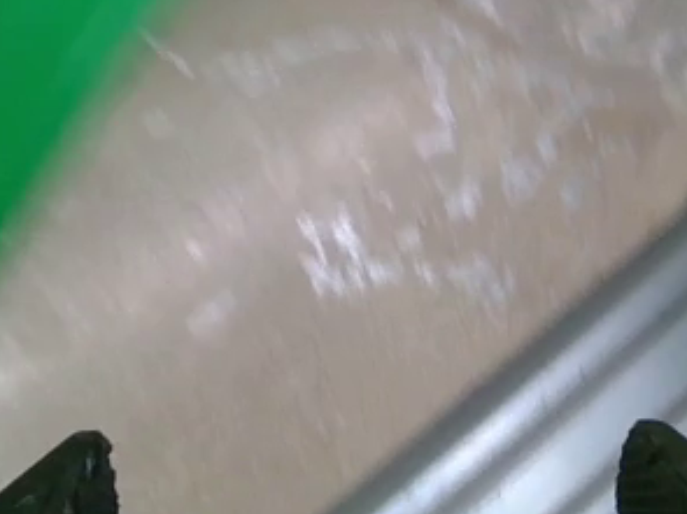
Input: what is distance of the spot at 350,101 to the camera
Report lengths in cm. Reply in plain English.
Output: Measured from the camera, the spot at 350,101 is 19.6 cm away.
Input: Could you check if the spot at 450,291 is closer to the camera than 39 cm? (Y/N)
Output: Y.
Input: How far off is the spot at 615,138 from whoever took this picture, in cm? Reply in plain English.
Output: The depth of the spot at 615,138 is 23.4 cm.
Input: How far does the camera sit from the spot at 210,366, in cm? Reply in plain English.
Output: The spot at 210,366 sits 19.7 cm from the camera.
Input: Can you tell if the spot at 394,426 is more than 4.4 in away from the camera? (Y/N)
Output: Y.
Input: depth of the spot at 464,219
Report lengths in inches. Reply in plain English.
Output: Relative to the camera, the spot at 464,219 sits at a depth of 8.6 in.
